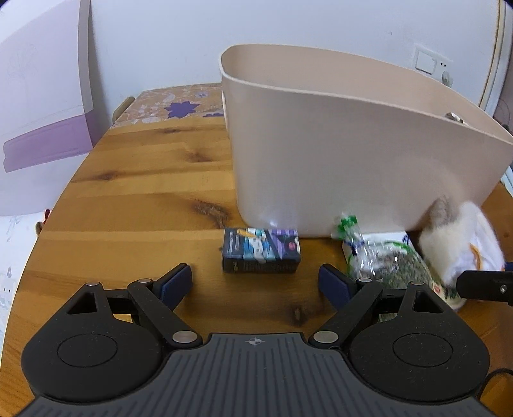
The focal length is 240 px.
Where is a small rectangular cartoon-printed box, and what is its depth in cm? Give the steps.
Position in the image: (250, 249)
Endpoints: (222, 250), (299, 250)
Size in the image = 299 - 222 = 77 px
Physical size ≈ 5.0 cm
Depth = focal length · physical size / size in the image = 240 · 5.0 / 77 = 15.6 cm
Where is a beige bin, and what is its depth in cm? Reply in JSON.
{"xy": [330, 132], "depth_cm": 10.6}
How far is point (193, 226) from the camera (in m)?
0.194
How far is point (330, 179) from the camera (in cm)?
13.0
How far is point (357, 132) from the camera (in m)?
0.104
